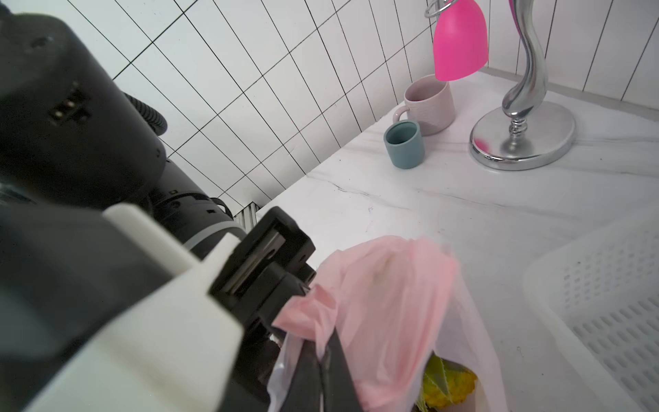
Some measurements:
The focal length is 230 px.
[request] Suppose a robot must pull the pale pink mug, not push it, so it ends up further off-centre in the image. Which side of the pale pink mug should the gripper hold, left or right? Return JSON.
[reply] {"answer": "right"}
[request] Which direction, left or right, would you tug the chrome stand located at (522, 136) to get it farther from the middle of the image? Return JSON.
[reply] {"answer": "right"}
